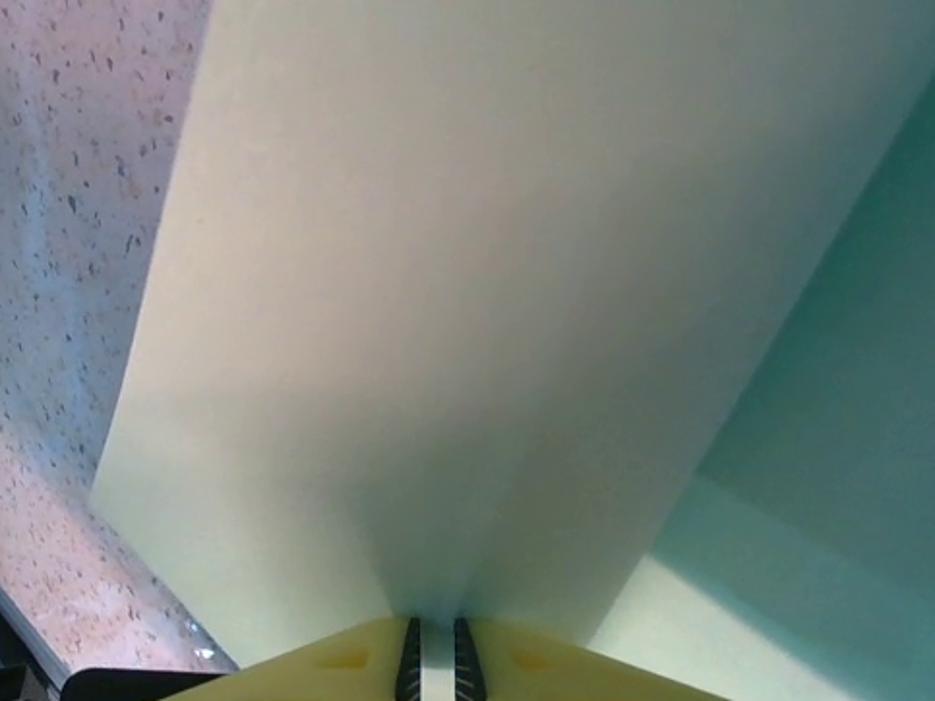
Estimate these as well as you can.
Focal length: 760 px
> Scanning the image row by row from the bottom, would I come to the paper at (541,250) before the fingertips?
no
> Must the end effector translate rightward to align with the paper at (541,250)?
yes
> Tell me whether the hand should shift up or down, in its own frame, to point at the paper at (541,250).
up
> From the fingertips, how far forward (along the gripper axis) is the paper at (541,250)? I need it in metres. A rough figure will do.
0.01 metres
